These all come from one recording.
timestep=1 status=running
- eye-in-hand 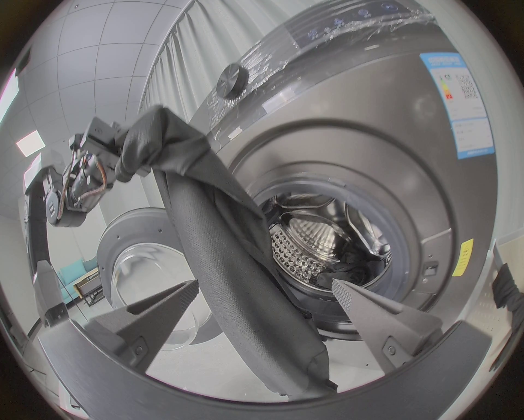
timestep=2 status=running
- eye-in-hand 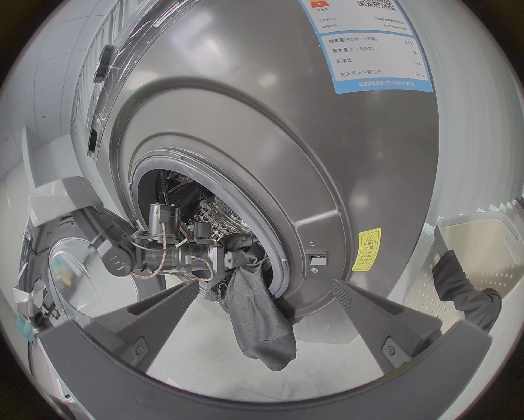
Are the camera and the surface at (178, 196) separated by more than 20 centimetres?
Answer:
Yep
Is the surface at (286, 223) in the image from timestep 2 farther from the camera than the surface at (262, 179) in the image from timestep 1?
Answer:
Nope
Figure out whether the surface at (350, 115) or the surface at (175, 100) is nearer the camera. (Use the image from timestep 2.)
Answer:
The surface at (350, 115)
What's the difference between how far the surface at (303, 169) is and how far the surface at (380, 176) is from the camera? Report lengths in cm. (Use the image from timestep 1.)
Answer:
5.7 centimetres
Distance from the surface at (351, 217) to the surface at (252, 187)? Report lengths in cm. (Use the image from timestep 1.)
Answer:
35.5 centimetres
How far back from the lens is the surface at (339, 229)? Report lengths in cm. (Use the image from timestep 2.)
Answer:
11.0 centimetres
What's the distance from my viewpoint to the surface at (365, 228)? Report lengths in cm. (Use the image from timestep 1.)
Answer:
40.6 centimetres
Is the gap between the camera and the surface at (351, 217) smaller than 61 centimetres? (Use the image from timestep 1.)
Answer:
Yep
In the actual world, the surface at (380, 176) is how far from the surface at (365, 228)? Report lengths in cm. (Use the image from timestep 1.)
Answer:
36.3 centimetres
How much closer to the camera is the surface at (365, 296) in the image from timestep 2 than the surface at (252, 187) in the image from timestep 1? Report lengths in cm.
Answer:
19.1 centimetres
